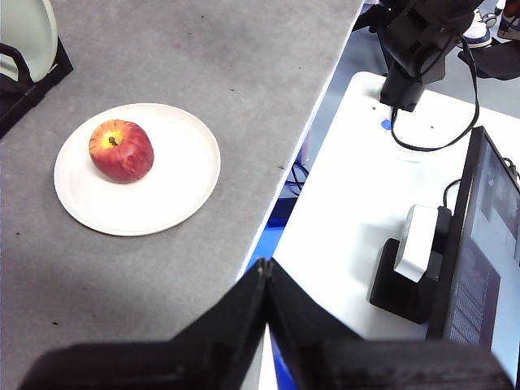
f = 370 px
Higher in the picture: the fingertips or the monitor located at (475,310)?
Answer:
the fingertips
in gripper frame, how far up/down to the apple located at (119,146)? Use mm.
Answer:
29 mm down
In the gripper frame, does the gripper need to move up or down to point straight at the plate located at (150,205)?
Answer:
down
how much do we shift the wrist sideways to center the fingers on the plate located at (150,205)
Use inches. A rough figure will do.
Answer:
6 in left
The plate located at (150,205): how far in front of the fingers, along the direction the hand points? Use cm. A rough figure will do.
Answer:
31 cm
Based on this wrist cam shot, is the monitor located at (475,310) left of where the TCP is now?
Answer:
no
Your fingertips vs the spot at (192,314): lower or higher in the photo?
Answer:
higher
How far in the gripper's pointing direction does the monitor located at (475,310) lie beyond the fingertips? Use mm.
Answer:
158 mm
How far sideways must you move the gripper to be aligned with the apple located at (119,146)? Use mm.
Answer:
175 mm left
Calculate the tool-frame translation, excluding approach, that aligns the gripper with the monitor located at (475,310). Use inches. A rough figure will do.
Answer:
7 in right, then 6 in down
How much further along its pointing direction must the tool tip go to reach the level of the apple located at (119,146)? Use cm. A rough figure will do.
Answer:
32 cm
